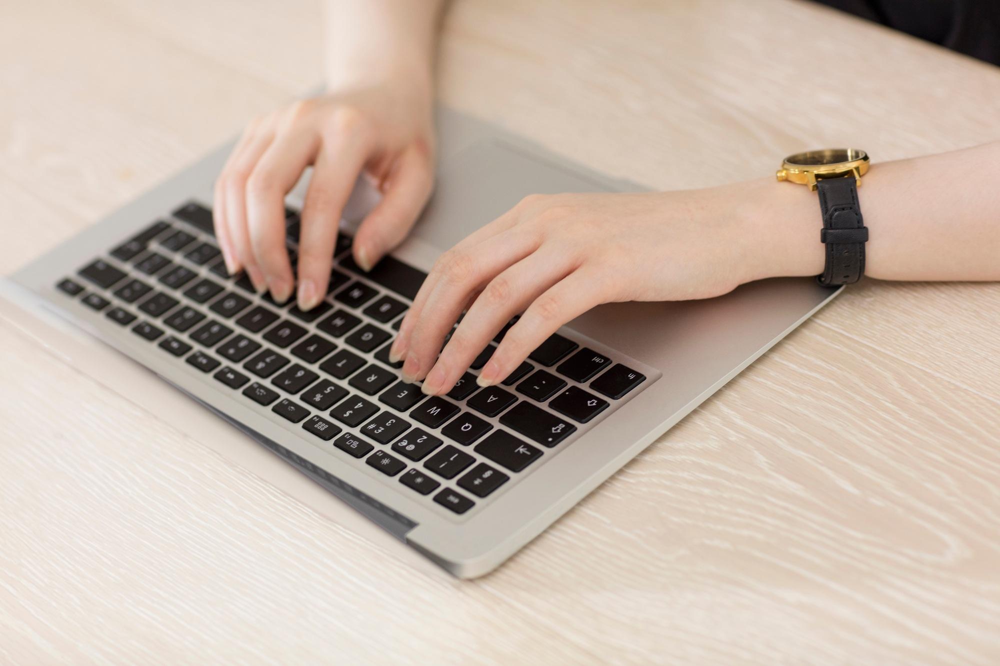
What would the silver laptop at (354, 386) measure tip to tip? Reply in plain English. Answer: The longest side of the silver laptop at (354, 386) is approximately 29.2 cm.
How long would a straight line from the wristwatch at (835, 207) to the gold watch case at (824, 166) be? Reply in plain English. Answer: As the crow flies, the wristwatch at (835, 207) to the gold watch case at (824, 166) is 2.0 cm.
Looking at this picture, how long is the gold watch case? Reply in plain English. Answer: Judging from the image, the gold watch case is about 3.9 cm long.
